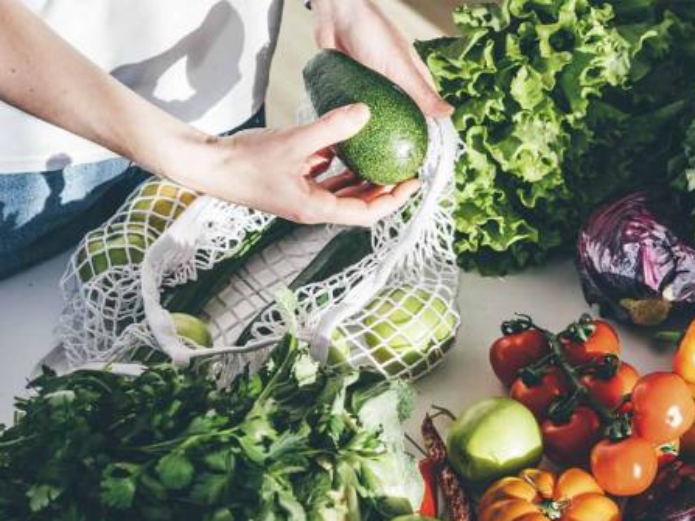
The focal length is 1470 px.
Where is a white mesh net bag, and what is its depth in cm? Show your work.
Pixel: (241, 304)
Edges: (64, 291), (456, 266)
Size in pixels = sqrt((456 - 64)^2 + (291 - 266)^2) = 393 px
Actual size: about 30.8 cm
Distance = focal length * actual size / size in pixels = 1470 * 30.8 / 393 = 115.2 cm
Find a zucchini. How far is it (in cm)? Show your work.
Pixel: (321, 269)
Edges: (235, 342), (367, 230)
Size in pixels = sqrt((367 - 235)^2 + (342 - 230)^2) = 173 px
Actual size: about 14.0 cm
Distance = focal length * actual size / size in pixels = 1470 * 14.0 / 173 = 119.0 cm
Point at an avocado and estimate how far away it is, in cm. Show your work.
Pixel: (384, 125)
Edges: (319, 52), (415, 174)
Size in pixels = sqrt((415 - 319)^2 + (174 - 52)^2) = 155 px
Actual size: about 11.8 cm
Distance = focal length * actual size / size in pixels = 1470 * 11.8 / 155 = 111.9 cm
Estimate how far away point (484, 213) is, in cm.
123.0
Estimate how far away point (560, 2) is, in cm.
118.6
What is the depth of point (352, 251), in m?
1.192
